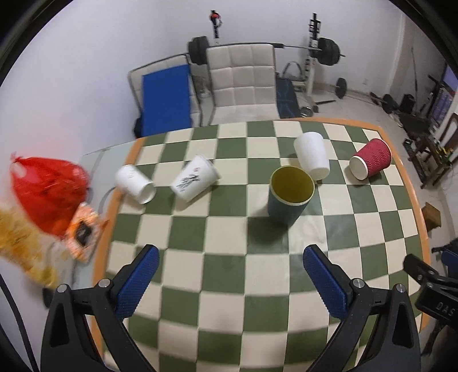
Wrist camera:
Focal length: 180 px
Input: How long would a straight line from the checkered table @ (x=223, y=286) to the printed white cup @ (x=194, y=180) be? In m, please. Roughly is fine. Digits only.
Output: 0.21
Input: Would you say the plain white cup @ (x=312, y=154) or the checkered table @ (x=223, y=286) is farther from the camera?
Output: plain white cup
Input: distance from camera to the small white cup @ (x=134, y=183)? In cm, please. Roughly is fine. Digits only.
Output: 35
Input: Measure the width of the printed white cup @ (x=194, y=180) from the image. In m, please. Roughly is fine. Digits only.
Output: 0.06
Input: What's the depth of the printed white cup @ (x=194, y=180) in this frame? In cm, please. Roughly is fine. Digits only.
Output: 34
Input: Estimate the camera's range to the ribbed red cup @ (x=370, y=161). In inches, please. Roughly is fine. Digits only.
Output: 12
